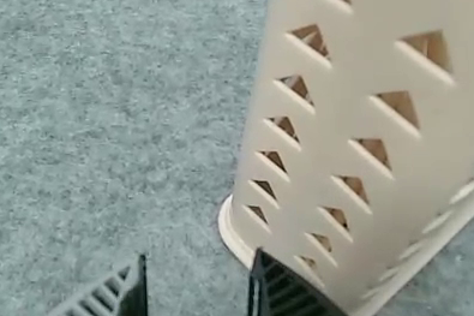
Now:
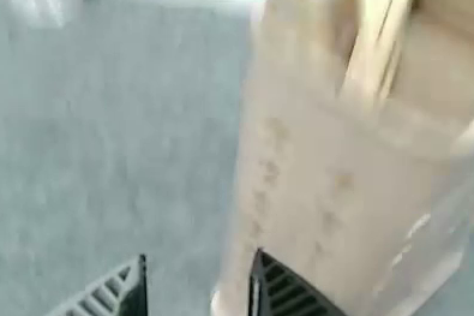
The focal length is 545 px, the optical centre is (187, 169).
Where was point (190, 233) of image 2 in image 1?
[193, 137]
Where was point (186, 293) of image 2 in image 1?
[189, 205]
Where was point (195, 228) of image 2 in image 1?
[198, 132]
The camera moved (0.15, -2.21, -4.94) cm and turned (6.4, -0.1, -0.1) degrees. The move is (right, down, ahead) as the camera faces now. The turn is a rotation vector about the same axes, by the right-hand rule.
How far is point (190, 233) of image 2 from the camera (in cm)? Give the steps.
Same point in image 1: (193, 137)
Lens distortion: small
Without the rotation = (193, 137) rotated by (-6.4, 0.1, 0.1) degrees = (194, 198)
Disparity in y = 198 − 233 = -35 px
Pixels from centre = 198 − 169 = 29 px
Depth = (focal length × move down − pixels from centre × move ahead) ÷ disparity = (545 × (-2.21) − 29 × (-4.94)) ÷ (-35) = (-1204.45 − (-143.26)) ÷ (-35) = -1061.19 ÷ (-35) = 30.3 cm
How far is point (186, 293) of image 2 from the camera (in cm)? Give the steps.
Same point in image 1: (189, 205)
Lens distortion: small
Without the rotation = (189, 205) rotated by (-6.4, 0.1, 0.1) degrees = (190, 267)
Disparity in y = 267 − 293 = -26 px
Pixels from centre = 267 − 169 = 98 px
Depth = (focal length × move down − pixels from centre × move ahead) ÷ disparity = (545 × (-2.21) − 98 × (-4.94)) ÷ (-26) = (-1204.45 − (-484.12)) ÷ (-26) = -720.33 ÷ (-26) = 27.7 cm
